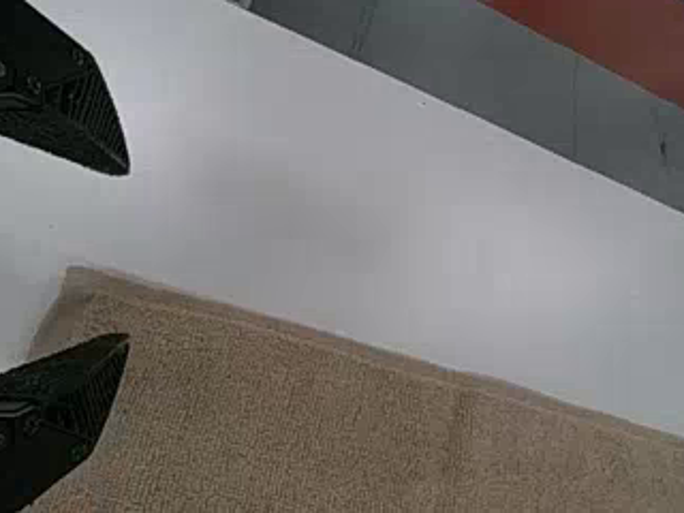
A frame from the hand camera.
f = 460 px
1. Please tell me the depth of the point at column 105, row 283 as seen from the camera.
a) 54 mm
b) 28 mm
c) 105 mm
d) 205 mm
d
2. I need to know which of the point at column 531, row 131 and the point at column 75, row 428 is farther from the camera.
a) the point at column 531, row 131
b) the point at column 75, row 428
a
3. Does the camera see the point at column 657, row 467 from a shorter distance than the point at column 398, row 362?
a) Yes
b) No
b
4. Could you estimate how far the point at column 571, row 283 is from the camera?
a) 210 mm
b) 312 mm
b
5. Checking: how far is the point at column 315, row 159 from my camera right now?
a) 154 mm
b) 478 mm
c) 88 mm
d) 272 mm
d
